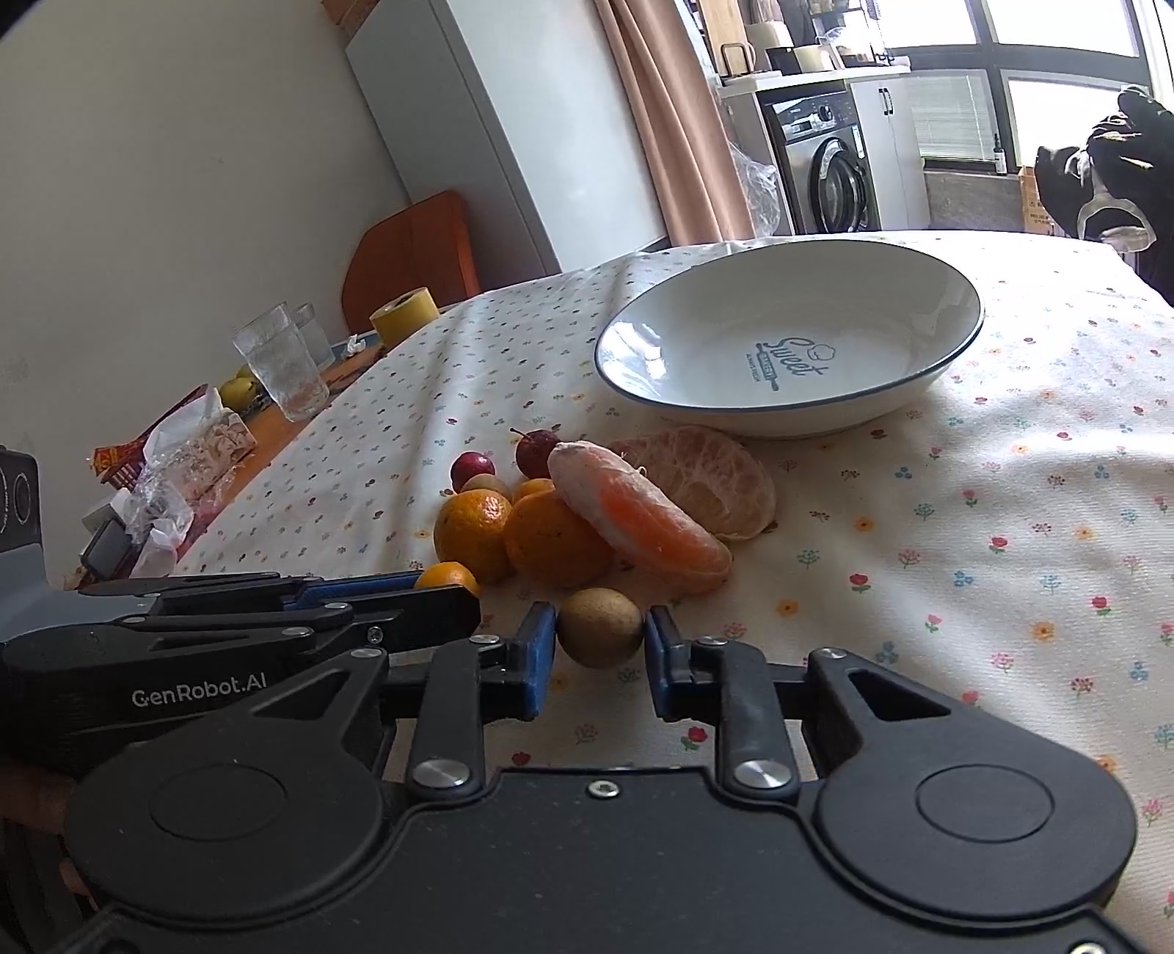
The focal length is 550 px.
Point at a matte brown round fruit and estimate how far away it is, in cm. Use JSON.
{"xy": [601, 625], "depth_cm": 12.9}
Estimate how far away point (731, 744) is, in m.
0.064
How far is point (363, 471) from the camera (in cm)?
35.8
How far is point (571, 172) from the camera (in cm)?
100.4
